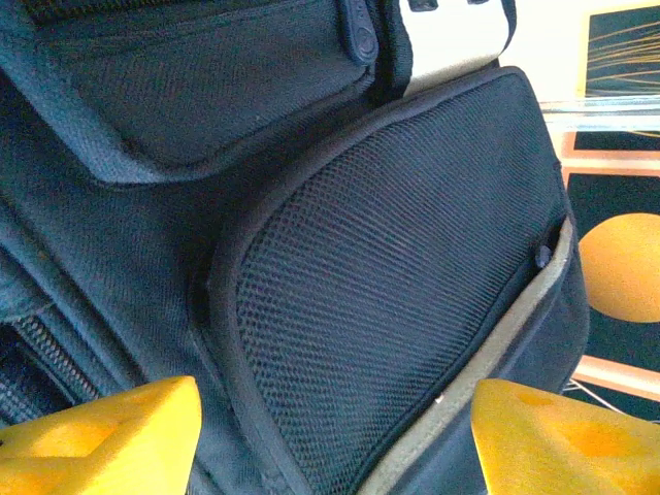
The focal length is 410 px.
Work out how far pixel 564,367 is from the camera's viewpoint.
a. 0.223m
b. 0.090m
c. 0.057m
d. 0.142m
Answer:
a
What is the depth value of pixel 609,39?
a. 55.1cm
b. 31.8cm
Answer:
a
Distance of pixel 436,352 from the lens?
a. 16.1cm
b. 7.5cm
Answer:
a
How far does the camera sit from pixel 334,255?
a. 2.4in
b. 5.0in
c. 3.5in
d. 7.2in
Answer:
b
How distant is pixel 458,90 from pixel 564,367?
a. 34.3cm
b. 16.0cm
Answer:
b
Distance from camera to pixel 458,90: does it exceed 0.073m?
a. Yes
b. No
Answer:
a
